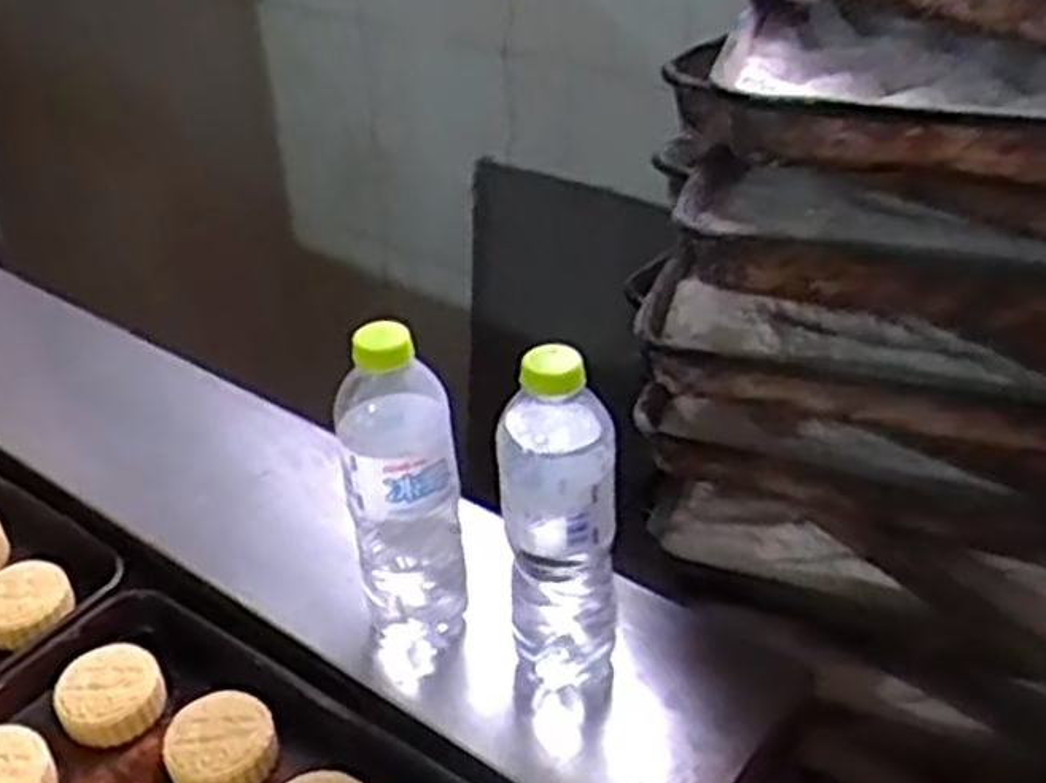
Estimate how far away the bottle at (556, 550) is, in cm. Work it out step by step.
Opposite edges: (556, 343), (556, 758)
Real size ≈ 23.5 cm
Size in the image = 758 - 343 = 415 px
Focal length ≈ 1130 px
Depth = focal length · real size / size in the image = 1130 · 23.5 / 415 = 64.0 cm
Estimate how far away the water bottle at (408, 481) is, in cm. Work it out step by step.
Opposite edges: (369, 321), (433, 672)
Real size ≈ 21.4 cm
Size in the image = √((433 - 369)² + (672 - 321)²) = 357 px
Depth = focal length · real size / size in the image = 1130 · 21.4 / 357 = 67.7 cm
